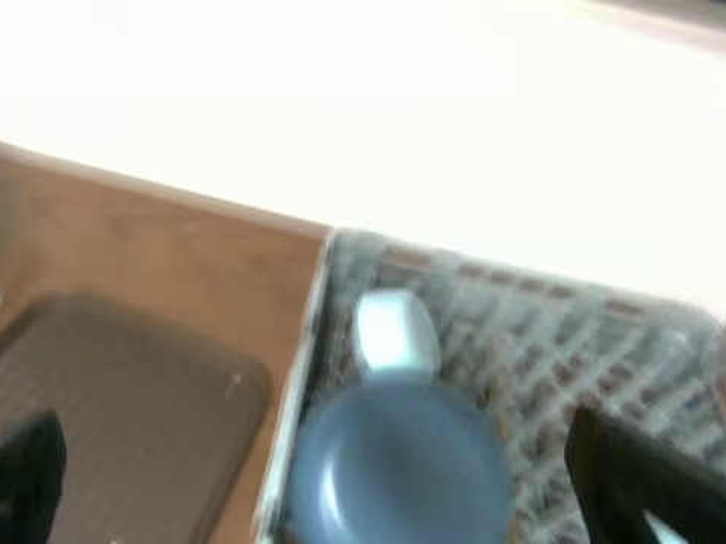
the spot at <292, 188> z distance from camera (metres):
0.677
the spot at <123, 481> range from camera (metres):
0.447
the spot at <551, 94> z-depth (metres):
0.549
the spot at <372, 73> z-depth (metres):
0.551
